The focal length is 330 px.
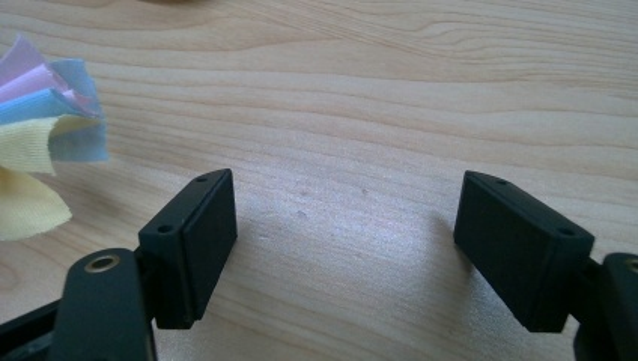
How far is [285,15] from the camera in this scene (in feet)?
0.507

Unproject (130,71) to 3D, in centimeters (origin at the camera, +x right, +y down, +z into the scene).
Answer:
(-8.0, -4.6, 13.8)

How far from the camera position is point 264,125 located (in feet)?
0.405

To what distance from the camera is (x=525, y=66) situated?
138 mm

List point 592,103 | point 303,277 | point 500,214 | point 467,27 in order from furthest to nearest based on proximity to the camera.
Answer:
point 467,27, point 592,103, point 303,277, point 500,214

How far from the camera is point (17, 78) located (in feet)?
0.244

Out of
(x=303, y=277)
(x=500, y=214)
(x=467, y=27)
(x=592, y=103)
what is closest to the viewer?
(x=500, y=214)

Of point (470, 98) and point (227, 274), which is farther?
point (470, 98)

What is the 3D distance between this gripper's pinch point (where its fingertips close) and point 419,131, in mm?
39

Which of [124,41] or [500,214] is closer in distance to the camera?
[500,214]

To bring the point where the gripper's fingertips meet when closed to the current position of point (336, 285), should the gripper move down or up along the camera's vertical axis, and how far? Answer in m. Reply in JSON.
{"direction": "down", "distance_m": 0.024}

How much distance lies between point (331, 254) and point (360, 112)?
5.7cm

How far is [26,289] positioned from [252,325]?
6.8 centimetres

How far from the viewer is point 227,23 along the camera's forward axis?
152 mm

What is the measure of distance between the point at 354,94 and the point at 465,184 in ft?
0.205

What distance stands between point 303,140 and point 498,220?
7.0 centimetres

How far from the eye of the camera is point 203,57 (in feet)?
0.463

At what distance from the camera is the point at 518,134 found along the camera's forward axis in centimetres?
12.1

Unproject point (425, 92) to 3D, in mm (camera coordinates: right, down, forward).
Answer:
(43, -35, 131)

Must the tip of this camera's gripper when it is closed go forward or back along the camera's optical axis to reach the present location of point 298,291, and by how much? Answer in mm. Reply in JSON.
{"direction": "back", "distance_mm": 17}

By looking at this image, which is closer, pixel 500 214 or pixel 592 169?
pixel 500 214

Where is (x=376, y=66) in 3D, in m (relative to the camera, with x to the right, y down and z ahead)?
(0.025, -0.048, 0.138)

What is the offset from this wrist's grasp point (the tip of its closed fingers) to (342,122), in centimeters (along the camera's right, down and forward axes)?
(0.0, -2.8, 1.2)

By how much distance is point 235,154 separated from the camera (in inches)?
4.63

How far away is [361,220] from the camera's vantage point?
0.105 metres
